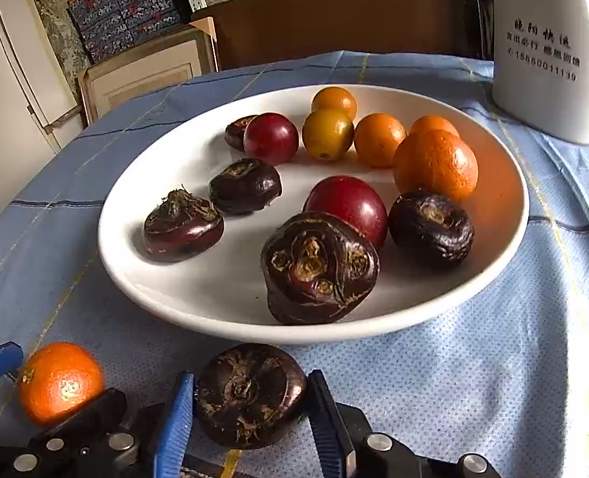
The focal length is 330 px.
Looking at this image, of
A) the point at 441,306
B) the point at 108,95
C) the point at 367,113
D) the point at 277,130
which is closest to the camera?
the point at 441,306

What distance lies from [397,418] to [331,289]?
5.7 cm

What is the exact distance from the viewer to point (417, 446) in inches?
3.92

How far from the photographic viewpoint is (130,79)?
3.563 feet

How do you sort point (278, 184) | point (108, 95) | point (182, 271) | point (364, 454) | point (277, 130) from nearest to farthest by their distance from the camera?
point (364, 454) → point (182, 271) → point (278, 184) → point (277, 130) → point (108, 95)

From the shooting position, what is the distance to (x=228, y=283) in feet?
0.519

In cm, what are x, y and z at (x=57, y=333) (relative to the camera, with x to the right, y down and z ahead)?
(-15.1, 5.6, 16.6)

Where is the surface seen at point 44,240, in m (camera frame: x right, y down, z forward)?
(-0.237, -0.009, 0.253)

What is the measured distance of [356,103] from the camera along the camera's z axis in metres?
0.271

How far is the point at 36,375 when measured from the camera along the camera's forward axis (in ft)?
0.335

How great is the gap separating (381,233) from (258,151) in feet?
0.383

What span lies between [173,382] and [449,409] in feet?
0.398

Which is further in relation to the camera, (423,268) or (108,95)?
(108,95)

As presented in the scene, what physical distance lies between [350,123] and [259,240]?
0.106 metres

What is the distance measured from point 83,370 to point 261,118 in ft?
0.626

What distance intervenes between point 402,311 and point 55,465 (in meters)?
0.111

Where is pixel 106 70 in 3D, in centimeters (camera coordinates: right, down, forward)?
(-72.5, -73.5, 107.5)

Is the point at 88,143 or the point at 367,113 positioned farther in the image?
the point at 88,143

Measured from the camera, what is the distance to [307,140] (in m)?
0.222

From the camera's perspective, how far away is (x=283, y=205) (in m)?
0.204

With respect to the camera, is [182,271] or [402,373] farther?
[182,271]

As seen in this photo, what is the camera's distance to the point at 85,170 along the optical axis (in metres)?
0.347

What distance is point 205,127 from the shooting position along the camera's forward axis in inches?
10.68
